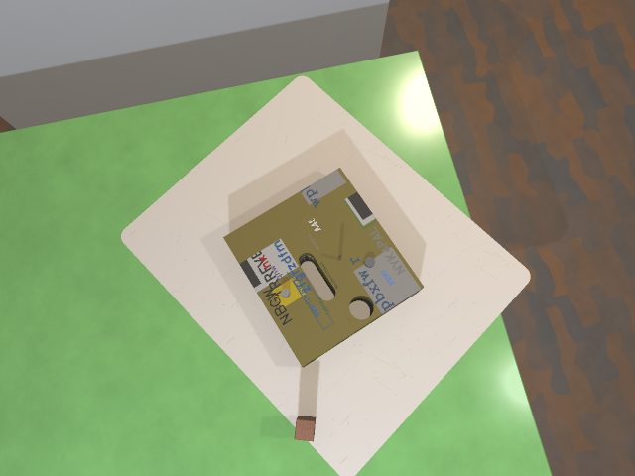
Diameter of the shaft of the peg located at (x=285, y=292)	1.1 cm
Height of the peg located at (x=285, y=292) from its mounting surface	1.2 cm
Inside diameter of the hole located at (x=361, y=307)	3.2 cm
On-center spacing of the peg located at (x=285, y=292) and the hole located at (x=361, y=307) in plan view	10.2 cm
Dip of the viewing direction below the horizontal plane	75°
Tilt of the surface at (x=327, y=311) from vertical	90°
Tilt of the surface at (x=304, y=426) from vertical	90°
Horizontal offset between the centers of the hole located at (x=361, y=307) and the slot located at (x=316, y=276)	7.2 cm
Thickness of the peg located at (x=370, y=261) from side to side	1.4 cm
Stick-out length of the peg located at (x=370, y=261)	0.6 cm
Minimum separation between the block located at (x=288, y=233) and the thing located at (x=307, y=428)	6.3 cm
